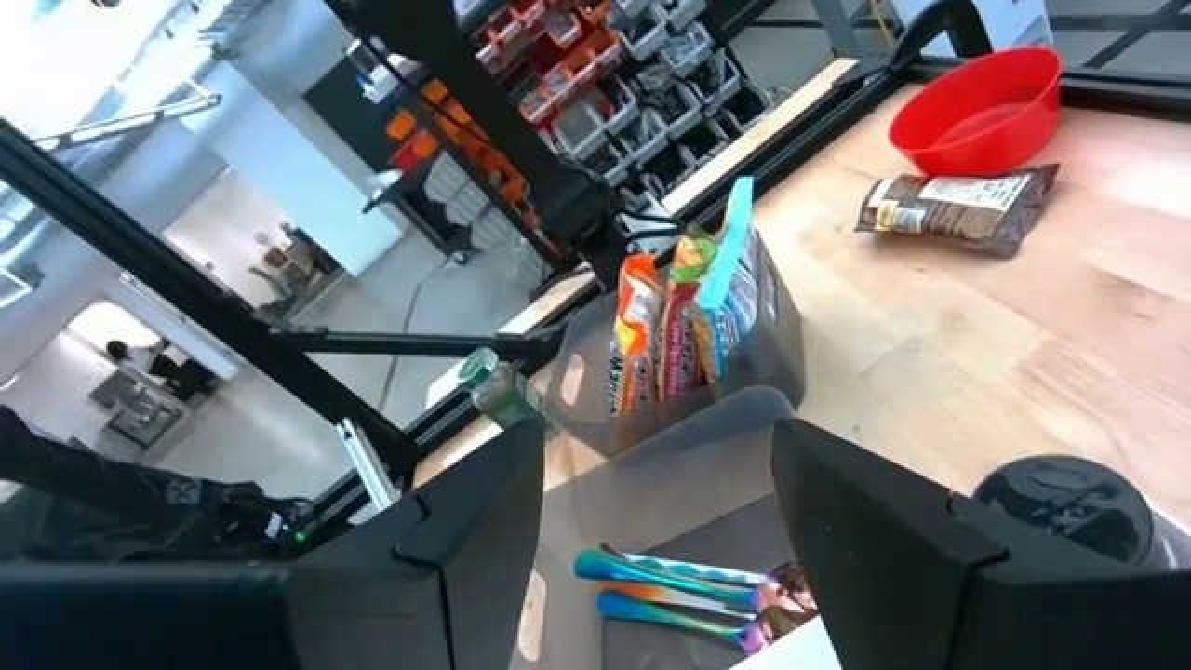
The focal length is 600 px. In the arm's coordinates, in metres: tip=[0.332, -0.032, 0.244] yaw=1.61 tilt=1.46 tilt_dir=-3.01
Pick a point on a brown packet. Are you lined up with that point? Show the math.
Brown packet: at (959, 201)
Where the gripper would land, going straight down: below the picture
Offset right in the picture ≈ 0.161 m
Offset up in the picture ≈ 0.336 m
Picture right, in the arm's axes = (cos(yaw), sin(yaw)) = (cos(1.61), sin(1.61)) = (-0.039, 0.999)
Picture up, in the arm's axes = (-sin(yaw), cos(yaw)) = (-0.999, -0.039)
Move = offset right × picture right + offset up × picture up = 0.161 × (-0.039, 0.999) + 0.336 × (-0.999, -0.039) = (-0.342, 0.148) m
New position = tip + move = (0.332, -0.032) + (-0.342, 0.148) = (-0.010, 0.116) m
Distance to move = √((-0.342)² + 0.148²) = 0.373 m
Lined up (within 0.02 m)? 0.373 ≥ 0.02, so no
